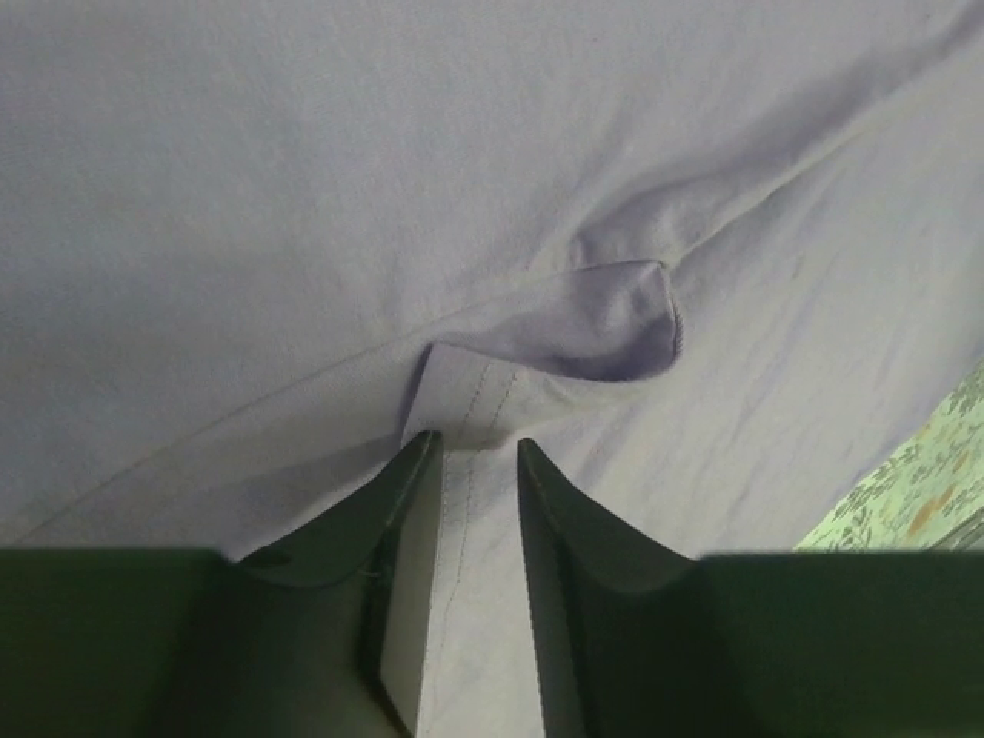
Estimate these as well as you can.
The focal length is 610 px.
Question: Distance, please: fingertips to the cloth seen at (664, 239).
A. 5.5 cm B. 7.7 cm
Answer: B.

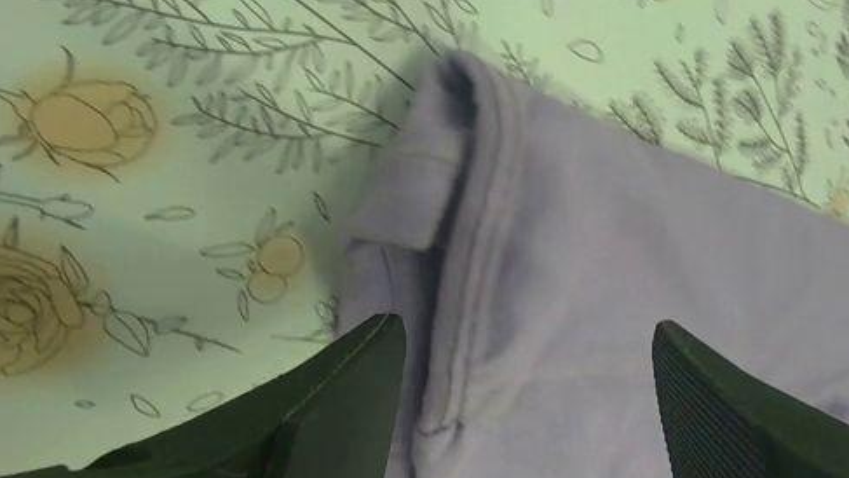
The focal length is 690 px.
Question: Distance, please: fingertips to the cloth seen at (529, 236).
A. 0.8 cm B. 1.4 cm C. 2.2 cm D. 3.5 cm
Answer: D.

